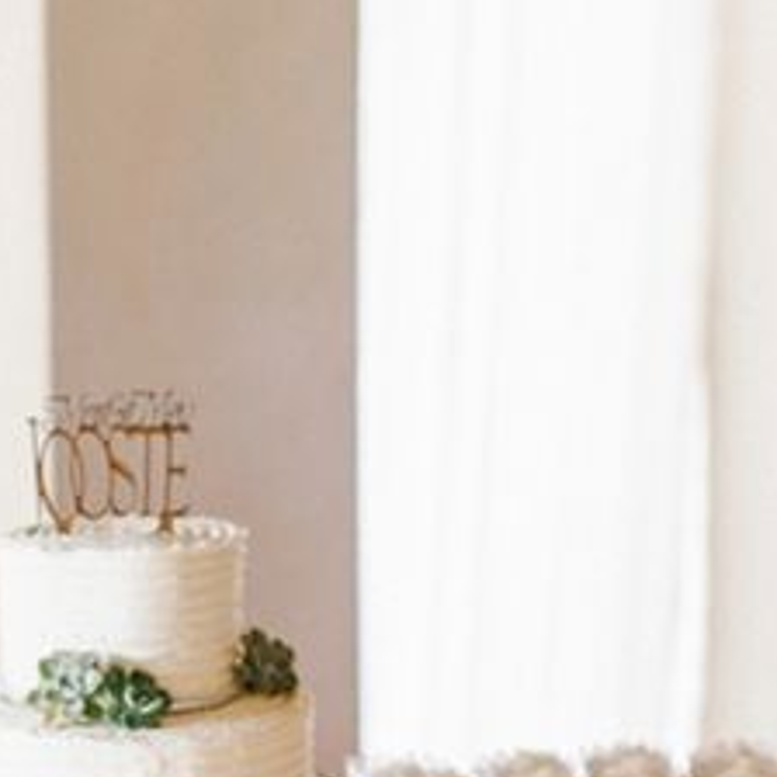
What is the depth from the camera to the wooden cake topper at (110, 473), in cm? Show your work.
Edges: (31, 464), (189, 464)
Real size across the view ≈ 18.3 cm
Apparent size = 189 − 31 = 158 px
Focal length ≈ 3740 px
Depth = focal length × real size ÷ apparent size = 3740 × 18.3 ÷ 158 = 433.2 cm
